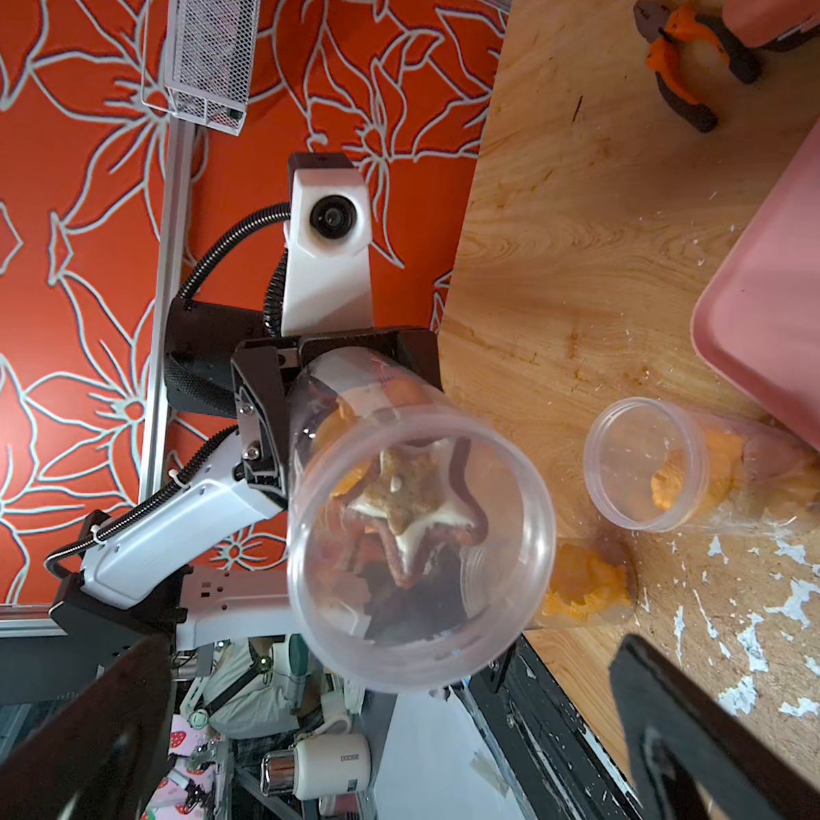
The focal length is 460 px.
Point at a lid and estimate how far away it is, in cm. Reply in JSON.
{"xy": [626, 436], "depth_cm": 26.3}
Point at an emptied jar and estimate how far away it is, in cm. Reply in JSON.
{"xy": [708, 485], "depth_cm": 21.7}
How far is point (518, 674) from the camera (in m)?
0.483
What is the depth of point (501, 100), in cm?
66.0
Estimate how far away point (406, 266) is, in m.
0.771
